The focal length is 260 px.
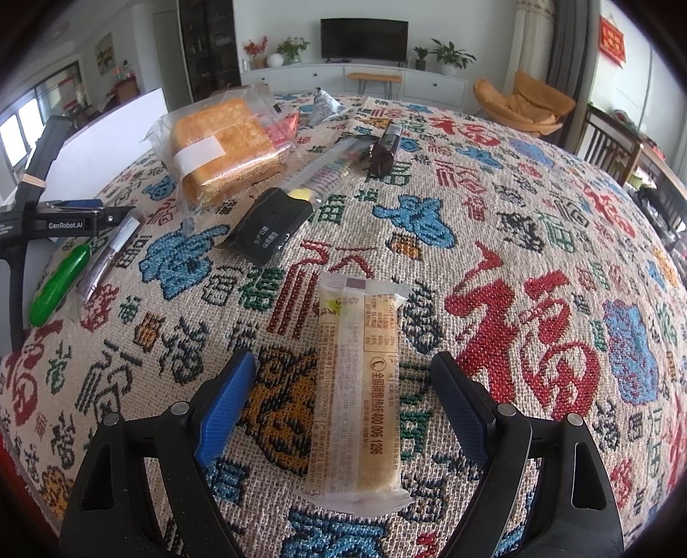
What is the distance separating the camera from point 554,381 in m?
0.11

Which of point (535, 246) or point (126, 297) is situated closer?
point (126, 297)

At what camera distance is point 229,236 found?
0.17 meters

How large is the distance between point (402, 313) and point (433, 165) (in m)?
0.19

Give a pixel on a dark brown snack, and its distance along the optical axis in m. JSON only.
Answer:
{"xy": [384, 148], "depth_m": 0.210}

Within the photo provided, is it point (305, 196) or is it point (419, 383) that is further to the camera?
point (305, 196)

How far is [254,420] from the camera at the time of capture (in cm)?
10.2

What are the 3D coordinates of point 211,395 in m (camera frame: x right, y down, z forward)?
(-0.043, 0.037, 0.076)

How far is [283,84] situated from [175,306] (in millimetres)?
3073

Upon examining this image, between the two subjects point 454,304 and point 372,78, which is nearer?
point 454,304

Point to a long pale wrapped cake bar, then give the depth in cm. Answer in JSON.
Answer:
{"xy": [358, 377], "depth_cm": 10.2}

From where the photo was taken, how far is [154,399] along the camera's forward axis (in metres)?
0.10

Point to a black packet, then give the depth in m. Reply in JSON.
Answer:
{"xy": [270, 230], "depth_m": 0.157}

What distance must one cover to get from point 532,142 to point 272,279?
0.54 m

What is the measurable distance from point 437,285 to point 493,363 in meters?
0.06

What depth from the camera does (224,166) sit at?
166mm

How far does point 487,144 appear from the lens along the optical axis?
31.0cm

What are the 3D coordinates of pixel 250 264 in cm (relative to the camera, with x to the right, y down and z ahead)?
(-5.6, -1.2, 16.0)

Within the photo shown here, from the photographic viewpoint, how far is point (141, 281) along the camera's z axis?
0.15m

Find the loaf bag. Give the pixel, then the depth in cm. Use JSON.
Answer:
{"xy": [223, 144], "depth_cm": 16.5}

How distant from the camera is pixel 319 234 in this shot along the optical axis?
17.7 cm
